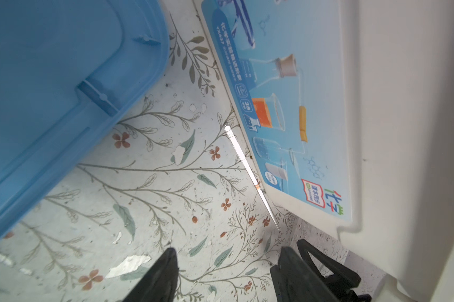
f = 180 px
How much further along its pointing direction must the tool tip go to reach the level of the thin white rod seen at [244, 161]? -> 13.2 cm
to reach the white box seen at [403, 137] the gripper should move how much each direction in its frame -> 7.8 cm right; 5.9 cm up; 1.1 cm forward
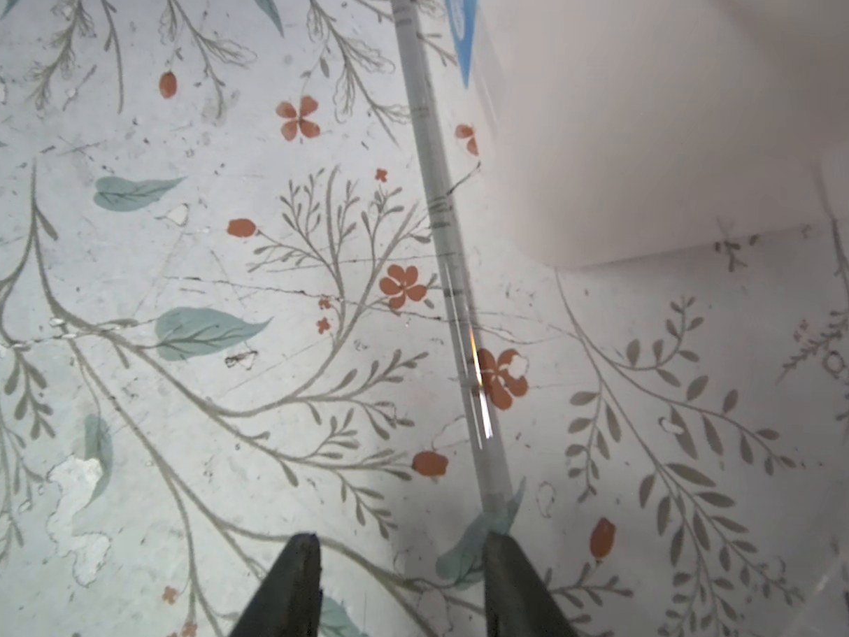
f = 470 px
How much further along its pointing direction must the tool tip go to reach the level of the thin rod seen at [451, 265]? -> 6.4 cm
